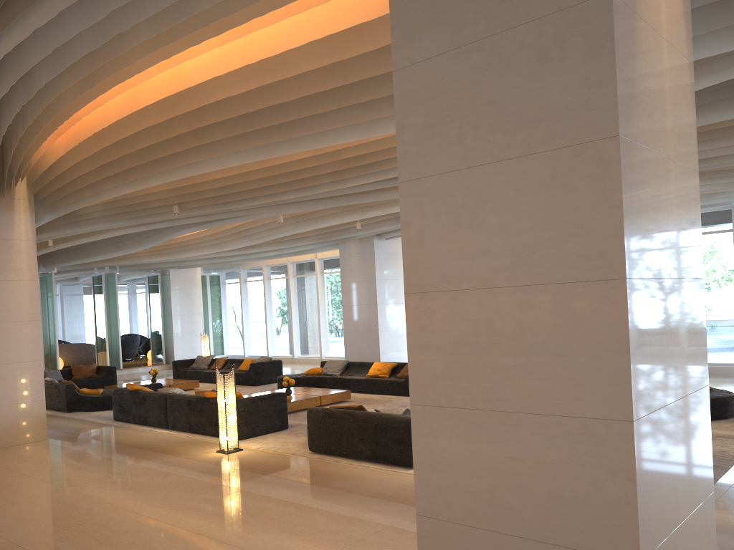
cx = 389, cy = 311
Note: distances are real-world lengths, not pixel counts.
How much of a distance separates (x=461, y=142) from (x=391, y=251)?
1324 centimetres

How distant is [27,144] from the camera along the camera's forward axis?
7295 mm

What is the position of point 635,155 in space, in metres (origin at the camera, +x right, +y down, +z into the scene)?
(1.13, -0.72, 2.91)

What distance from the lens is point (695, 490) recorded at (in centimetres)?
345

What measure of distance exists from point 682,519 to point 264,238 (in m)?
12.9

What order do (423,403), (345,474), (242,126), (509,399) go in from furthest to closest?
(345,474) > (242,126) > (423,403) > (509,399)

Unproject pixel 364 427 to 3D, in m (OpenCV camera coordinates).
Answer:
(-0.28, 1.34, 7.33)

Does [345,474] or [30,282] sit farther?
[30,282]

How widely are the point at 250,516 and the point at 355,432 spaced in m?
2.00

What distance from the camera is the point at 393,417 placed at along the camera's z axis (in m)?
7.08

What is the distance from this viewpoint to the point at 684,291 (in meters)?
3.42

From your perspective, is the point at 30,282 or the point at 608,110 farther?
the point at 30,282

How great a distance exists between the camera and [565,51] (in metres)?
2.91

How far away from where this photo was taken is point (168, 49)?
517 cm

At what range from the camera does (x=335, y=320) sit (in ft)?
68.1

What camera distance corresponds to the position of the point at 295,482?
265 inches

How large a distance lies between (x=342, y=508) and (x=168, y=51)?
4176 millimetres

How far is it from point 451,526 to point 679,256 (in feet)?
6.18

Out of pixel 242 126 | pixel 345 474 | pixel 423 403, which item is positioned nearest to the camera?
pixel 423 403

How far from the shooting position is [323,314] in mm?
21045

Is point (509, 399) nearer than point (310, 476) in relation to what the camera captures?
Yes

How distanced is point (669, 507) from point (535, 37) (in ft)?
7.72

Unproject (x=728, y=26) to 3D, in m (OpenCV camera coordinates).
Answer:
(2.42, -2.04, 4.53)
